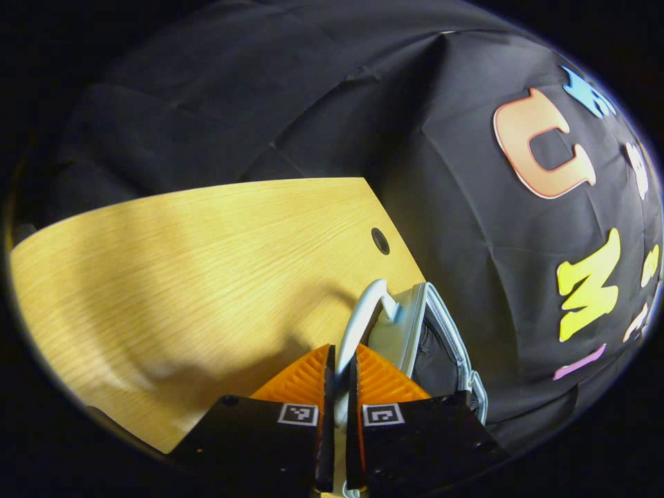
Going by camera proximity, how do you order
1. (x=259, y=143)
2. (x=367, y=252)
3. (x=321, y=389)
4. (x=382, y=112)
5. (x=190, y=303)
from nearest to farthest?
(x=321, y=389) → (x=190, y=303) → (x=367, y=252) → (x=382, y=112) → (x=259, y=143)

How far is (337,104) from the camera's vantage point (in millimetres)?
402

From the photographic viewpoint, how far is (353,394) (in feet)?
0.257

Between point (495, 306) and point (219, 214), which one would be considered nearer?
point (219, 214)

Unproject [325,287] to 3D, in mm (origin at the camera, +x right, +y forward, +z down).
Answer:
(-6, 201, 41)

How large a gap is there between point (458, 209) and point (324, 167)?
1.086 ft

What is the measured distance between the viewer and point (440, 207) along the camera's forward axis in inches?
16.59

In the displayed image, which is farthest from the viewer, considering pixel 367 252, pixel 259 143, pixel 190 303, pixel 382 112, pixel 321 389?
pixel 259 143

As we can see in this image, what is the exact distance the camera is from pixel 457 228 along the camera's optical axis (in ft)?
1.380

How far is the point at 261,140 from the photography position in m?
0.443

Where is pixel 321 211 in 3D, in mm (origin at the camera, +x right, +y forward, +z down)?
(-12, 260, -50)

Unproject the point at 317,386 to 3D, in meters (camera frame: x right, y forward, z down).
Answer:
(-0.008, 0.085, 0.074)

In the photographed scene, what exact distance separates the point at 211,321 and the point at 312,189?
21.4 cm

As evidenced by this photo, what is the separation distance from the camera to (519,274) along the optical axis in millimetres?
379

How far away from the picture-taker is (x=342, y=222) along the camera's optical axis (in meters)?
0.287

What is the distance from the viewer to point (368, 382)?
0.290 feet

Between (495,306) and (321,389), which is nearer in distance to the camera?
(321,389)

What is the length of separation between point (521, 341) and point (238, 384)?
0.712m

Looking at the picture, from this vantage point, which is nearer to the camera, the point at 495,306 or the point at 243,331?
the point at 243,331

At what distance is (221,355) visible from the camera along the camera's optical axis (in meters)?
0.102

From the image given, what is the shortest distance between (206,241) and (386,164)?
1.396 feet

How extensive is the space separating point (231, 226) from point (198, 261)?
4.3cm

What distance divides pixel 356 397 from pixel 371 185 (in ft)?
1.568
